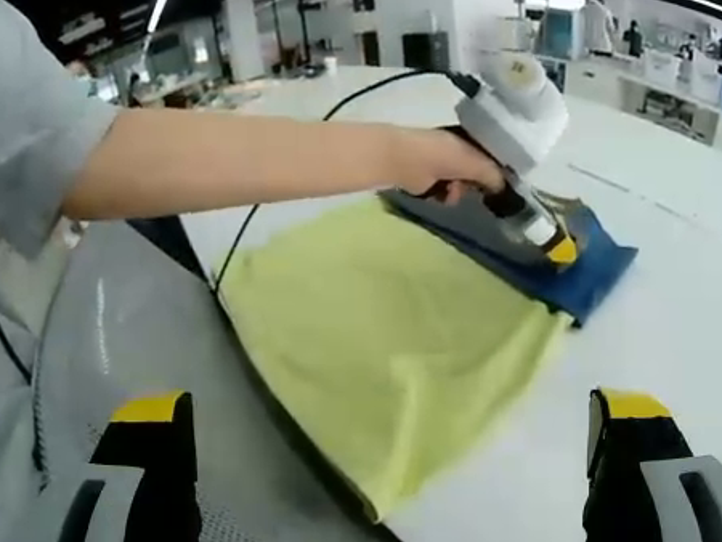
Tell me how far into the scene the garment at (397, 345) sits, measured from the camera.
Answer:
285 millimetres
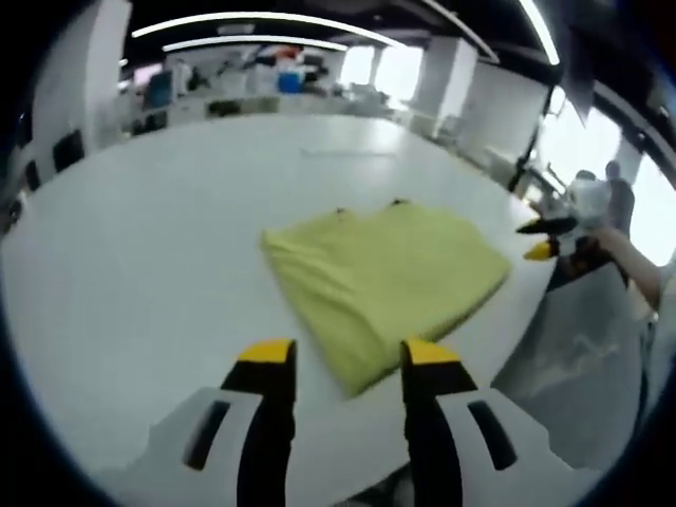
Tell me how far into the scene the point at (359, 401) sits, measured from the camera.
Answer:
152 millimetres
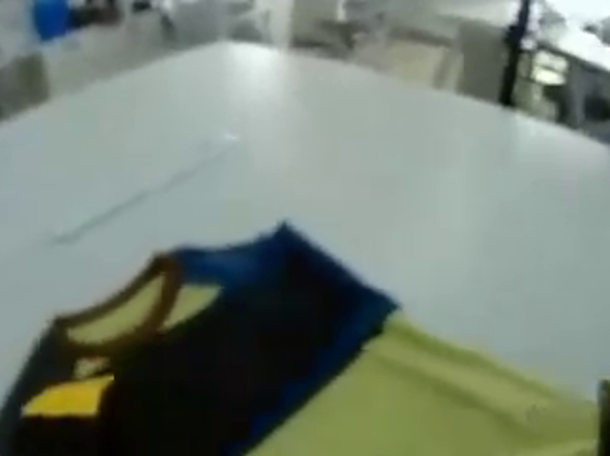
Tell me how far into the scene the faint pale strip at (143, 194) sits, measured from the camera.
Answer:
478 millimetres
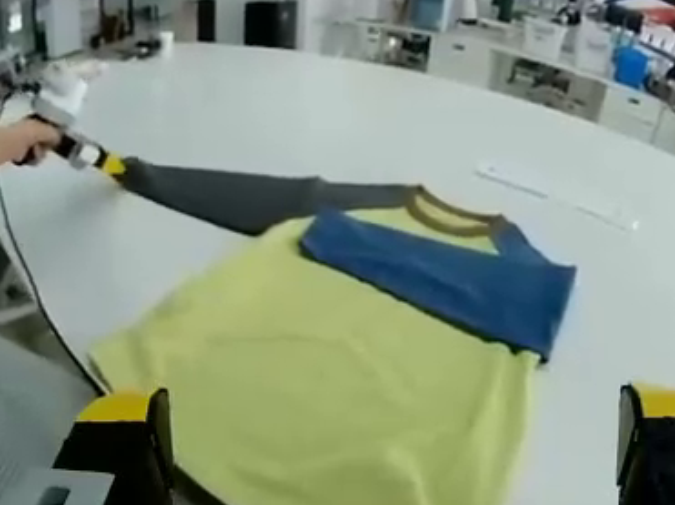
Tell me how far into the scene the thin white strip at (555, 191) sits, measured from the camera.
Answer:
560 millimetres
